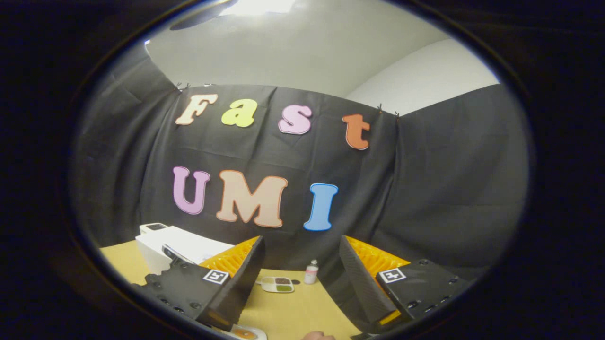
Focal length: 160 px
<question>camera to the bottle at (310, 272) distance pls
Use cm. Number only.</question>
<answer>61.1</answer>
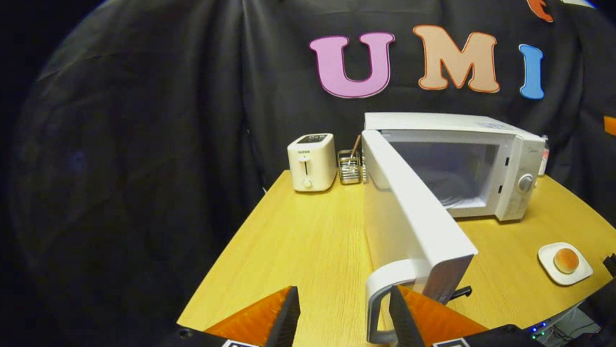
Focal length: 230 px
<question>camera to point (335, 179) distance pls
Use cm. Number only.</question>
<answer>79.9</answer>
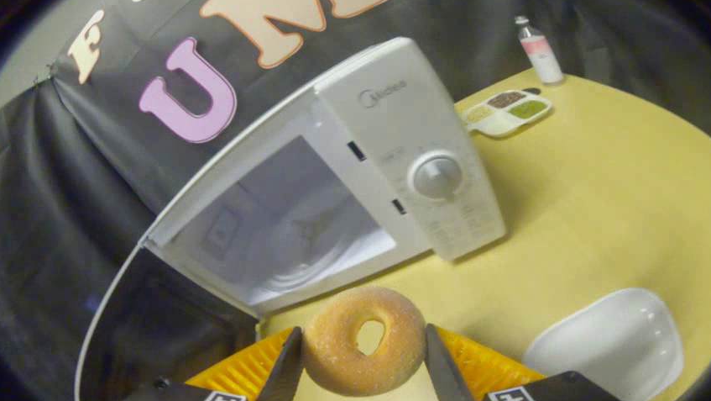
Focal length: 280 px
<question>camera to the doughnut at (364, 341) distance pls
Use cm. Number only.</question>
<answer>27.9</answer>
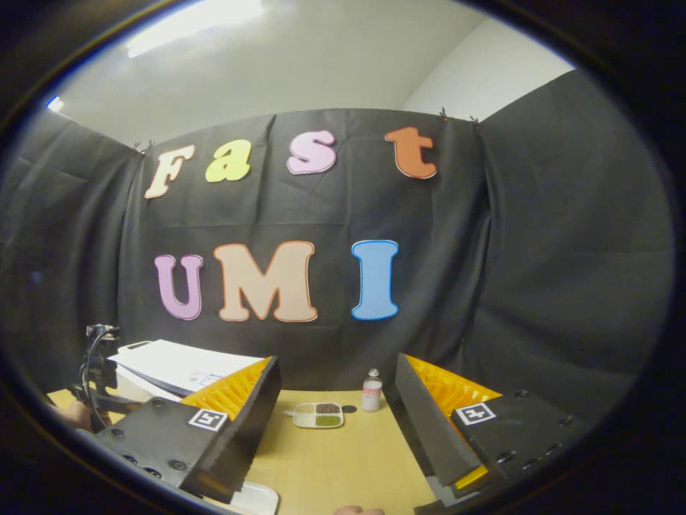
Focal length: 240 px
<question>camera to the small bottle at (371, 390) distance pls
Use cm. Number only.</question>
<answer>60.6</answer>
